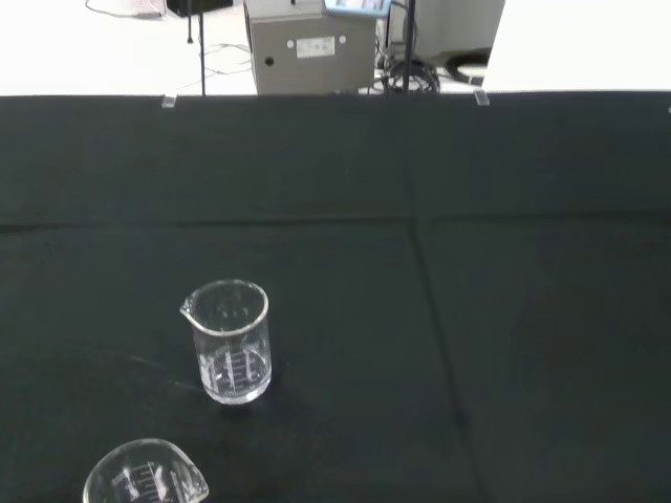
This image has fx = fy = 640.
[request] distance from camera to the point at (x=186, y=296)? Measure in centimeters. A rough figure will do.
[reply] 69 cm
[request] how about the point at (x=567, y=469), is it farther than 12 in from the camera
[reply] yes
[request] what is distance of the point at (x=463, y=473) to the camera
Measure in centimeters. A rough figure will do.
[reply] 53 cm
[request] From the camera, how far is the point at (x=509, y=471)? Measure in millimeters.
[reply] 537 mm
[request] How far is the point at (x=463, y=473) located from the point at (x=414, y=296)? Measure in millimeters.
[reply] 209 mm
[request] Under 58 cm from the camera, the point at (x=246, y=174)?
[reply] no
